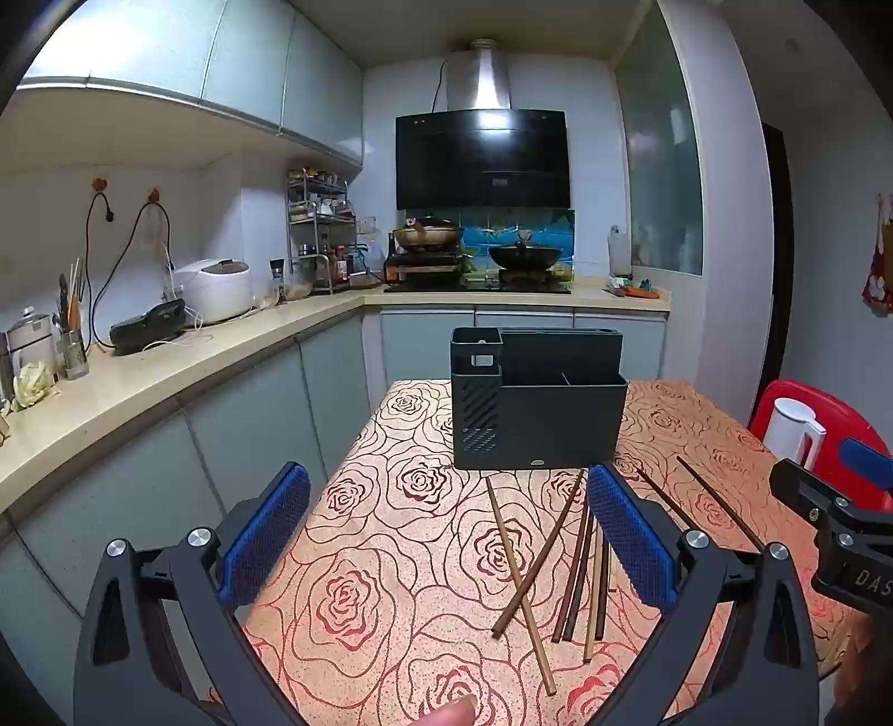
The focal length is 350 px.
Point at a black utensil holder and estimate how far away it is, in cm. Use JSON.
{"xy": [537, 399], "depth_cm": 37.7}
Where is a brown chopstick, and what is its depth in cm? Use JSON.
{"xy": [507, 616], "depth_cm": 21.1}
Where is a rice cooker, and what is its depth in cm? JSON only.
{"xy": [215, 288], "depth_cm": 88.3}
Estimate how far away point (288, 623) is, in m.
0.202
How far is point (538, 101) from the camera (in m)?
1.341
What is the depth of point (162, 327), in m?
0.732
